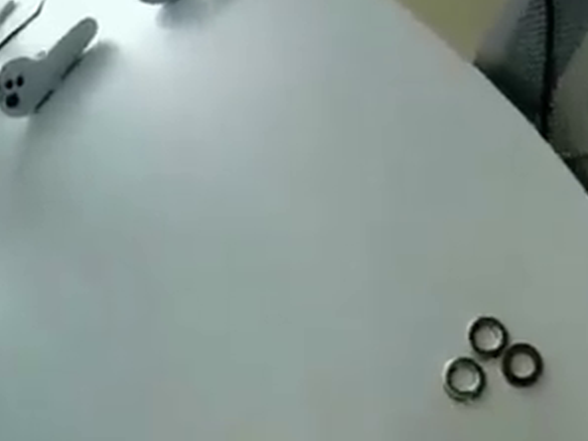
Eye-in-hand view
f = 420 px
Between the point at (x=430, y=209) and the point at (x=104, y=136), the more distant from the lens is the point at (x=104, y=136).
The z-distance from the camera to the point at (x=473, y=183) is 195 mm.
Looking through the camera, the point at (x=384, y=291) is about 187 mm away.
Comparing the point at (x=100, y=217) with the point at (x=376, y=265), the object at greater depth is the point at (x=100, y=217).
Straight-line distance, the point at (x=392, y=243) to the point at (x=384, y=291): 24 mm.
